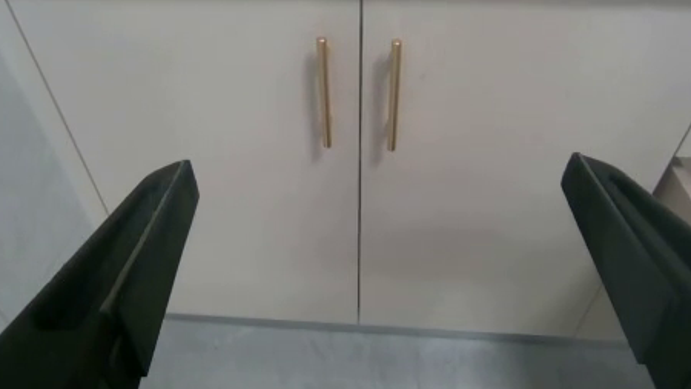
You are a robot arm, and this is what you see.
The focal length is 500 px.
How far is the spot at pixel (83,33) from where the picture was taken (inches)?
Approximately 22.6 in.

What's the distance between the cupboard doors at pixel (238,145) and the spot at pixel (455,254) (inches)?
Approximately 15.1 in.

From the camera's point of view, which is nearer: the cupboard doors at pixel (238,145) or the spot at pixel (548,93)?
The spot at pixel (548,93).

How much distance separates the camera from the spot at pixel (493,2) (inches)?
Approximately 20.3 in.

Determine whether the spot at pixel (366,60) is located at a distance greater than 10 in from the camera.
Yes.

